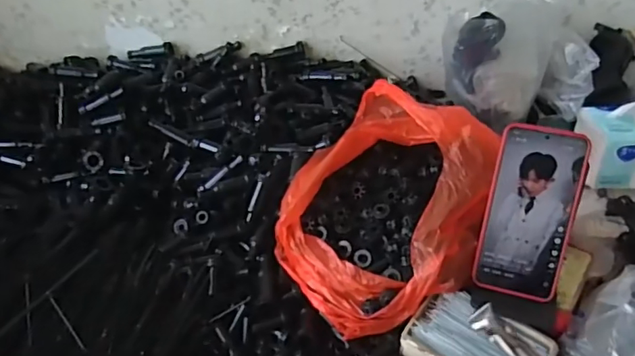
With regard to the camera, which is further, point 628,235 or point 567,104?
point 567,104

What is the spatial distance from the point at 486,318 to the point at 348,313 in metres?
0.165

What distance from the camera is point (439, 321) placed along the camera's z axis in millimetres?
530

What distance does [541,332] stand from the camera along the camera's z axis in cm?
51.6

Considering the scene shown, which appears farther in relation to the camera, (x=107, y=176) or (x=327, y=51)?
(x=327, y=51)

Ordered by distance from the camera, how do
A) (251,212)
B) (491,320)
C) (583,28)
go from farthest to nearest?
(583,28)
(251,212)
(491,320)

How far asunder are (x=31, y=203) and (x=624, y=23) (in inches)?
33.65

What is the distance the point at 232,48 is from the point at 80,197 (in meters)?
0.300

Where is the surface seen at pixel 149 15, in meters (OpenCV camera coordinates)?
(-0.242, -0.234, 0.770)

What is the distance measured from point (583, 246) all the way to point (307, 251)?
327 mm

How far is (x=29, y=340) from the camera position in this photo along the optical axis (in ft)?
1.660

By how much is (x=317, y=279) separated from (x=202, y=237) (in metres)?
0.142

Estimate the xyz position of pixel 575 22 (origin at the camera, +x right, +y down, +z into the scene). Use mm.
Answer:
(381, -230, 790)

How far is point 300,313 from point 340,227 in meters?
0.101

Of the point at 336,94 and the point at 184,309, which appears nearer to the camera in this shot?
the point at 184,309

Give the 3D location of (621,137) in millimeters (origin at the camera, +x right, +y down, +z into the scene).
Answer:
(368, -49, 647)

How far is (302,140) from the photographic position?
2.164 ft

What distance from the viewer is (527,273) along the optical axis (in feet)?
1.706

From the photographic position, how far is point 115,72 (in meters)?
0.761

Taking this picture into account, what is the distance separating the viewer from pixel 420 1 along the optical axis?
2.529 feet

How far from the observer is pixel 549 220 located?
509 millimetres

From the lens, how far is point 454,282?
21.10 inches

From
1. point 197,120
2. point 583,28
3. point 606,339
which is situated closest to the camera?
point 606,339
